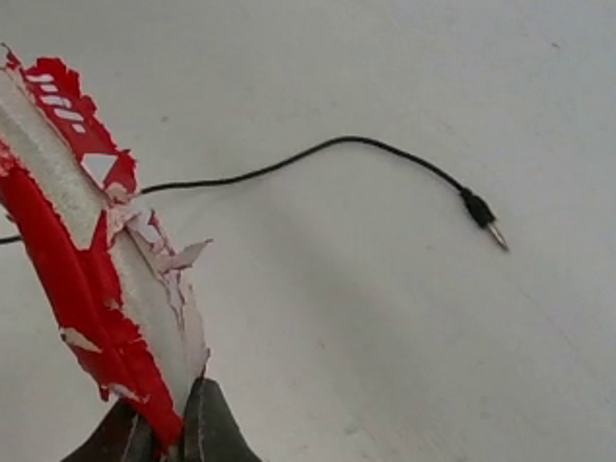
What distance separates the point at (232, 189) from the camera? 37.5 centimeters.
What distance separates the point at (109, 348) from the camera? 11.0 centimeters.
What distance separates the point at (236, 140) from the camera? 38.6 centimeters.
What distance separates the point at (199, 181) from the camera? 37.7 centimeters.
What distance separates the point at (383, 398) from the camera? 33.4 centimeters.
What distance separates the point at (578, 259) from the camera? 35.8 centimeters.
